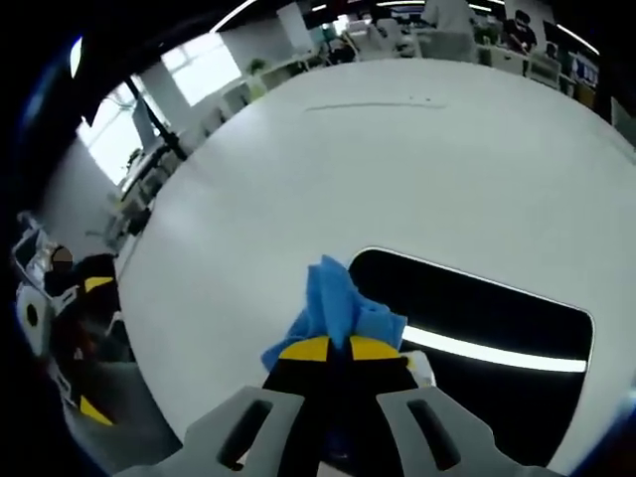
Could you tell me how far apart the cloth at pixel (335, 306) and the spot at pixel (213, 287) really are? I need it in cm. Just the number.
15.5
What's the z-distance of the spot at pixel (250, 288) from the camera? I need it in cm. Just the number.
18.3
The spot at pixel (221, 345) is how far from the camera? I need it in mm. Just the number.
159
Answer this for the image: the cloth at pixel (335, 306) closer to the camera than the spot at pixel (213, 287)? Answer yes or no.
Yes
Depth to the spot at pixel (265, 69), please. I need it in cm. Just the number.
280.3
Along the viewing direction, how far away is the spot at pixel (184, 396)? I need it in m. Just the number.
0.136
